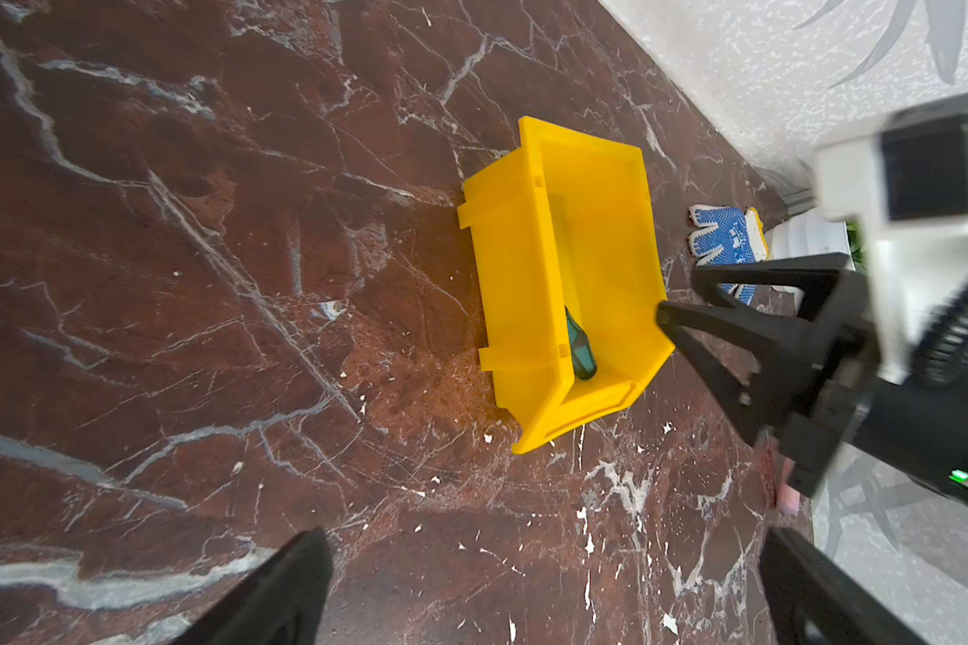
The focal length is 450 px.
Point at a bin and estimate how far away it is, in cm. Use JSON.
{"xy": [530, 201], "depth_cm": 24.8}
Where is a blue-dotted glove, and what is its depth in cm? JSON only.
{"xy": [726, 240], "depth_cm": 59.2}
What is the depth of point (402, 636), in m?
0.24
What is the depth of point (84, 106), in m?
0.18
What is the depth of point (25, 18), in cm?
17.3
